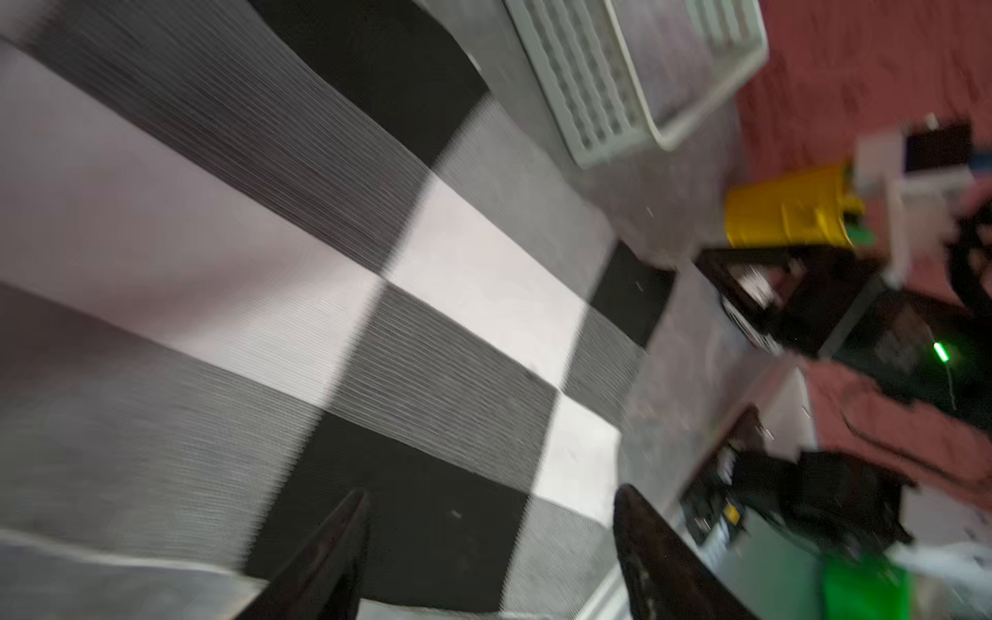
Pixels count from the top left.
* **the pale mint basket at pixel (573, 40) left-right relation to gripper:** right
* **Image up/down needed from the gripper axis for the pale mint basket:** up
* **TCP to the pale mint basket along tool axis (centimetres):** 24.6
